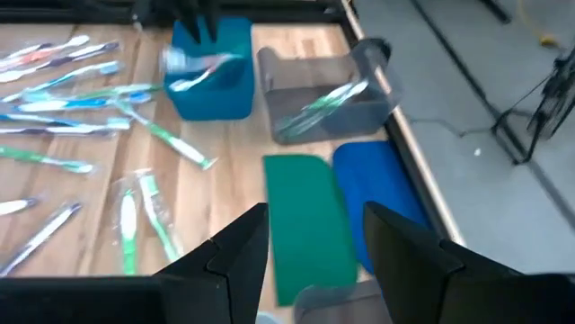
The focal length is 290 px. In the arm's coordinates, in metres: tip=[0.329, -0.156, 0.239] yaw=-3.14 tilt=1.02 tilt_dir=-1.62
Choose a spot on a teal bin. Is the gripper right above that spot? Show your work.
Teal bin: at (218, 99)
Going straight down, the gripper lands at: (284, 321)
Gap right in the picture ≈ -0.105 m
Gap up in the picture ≈ 0.271 m
Picture right, in the arm's axes = (cos(yaw), sin(yaw)) = (cos(-3.14), sin(-3.14)) = (-1.000, -0.002)
Picture up, in the arm's axes = (-sin(yaw), cos(yaw)) = (0.002, -1.000)
Move = gap right × picture right + gap up × picture up = -0.105 × (-1.000, -0.002) + 0.271 × (0.002, -1.000) = (0.106, -0.271) m
Target = tip + move = (0.329, -0.156) + (0.106, -0.271) = (0.435, -0.427) m
Distance to move = √(0.106² + (-0.271)²) = 0.291 m
Lined up (within 0.02 m)? 0.291 ≥ 0.02, so no
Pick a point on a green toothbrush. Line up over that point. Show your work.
Green toothbrush: at (128, 214)
Going straight down, the gripper lands at: (284, 321)
Gap right in the picture ≈ -0.196 m
Gap up in the picture ≈ 0.111 m
Picture right, in the arm's axes = (cos(yaw), sin(yaw)) = (cos(-3.14), sin(-3.14)) = (-1.000, -0.002)
Picture up, in the arm's axes = (-sin(yaw), cos(yaw)) = (0.002, -1.000)
Move = gap right × picture right + gap up × picture up = -0.196 × (-1.000, -0.002) + 0.111 × (0.002, -1.000) = (0.196, -0.111) m
Target = tip + move = (0.329, -0.156) + (0.196, -0.111) = (0.525, -0.267) m
Distance to move = √(0.196² + (-0.111)²) = 0.225 m
Lined up before the move (within 0.02 m)? 0.225 ≥ 0.02, so no
